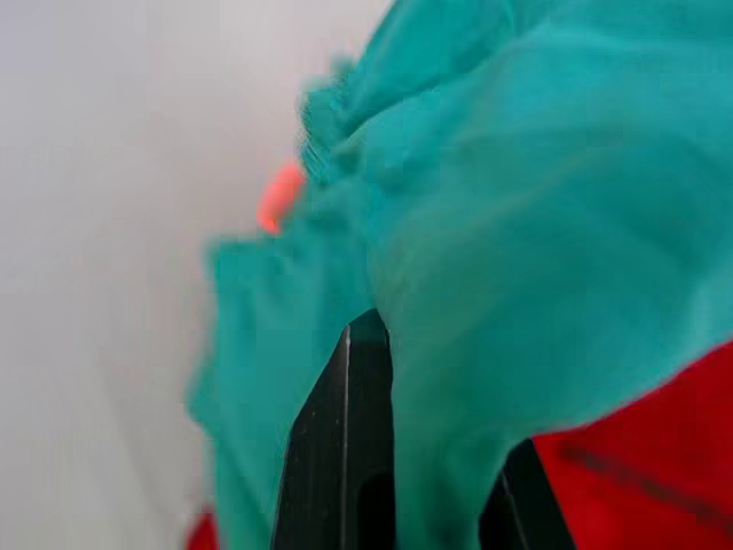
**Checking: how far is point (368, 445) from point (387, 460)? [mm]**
3 mm or so.

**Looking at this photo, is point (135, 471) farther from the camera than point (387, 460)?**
Yes

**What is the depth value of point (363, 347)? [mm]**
That's 75 mm.

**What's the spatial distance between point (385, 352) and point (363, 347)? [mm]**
About 4 mm, straight-line.

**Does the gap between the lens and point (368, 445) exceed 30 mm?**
Yes

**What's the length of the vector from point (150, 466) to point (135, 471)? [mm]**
~9 mm

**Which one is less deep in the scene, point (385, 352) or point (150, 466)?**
It's point (385, 352).

